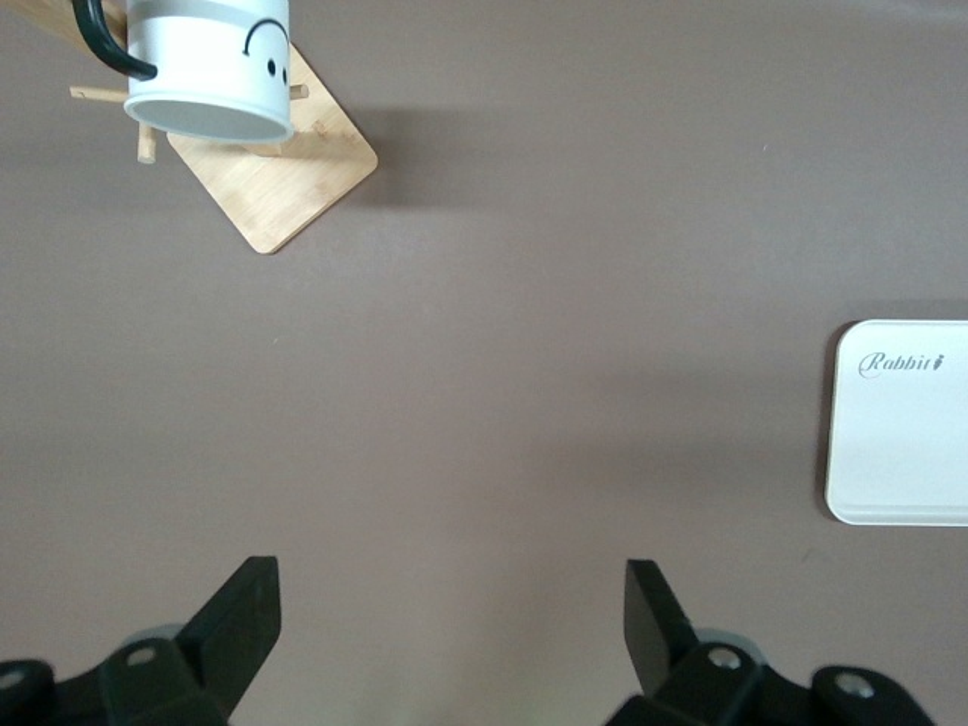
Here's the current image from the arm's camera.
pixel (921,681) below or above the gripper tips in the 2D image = below
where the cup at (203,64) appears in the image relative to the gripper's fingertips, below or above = above
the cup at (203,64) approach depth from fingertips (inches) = 6.7
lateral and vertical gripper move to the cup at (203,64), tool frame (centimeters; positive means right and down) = [-14.4, -21.3]
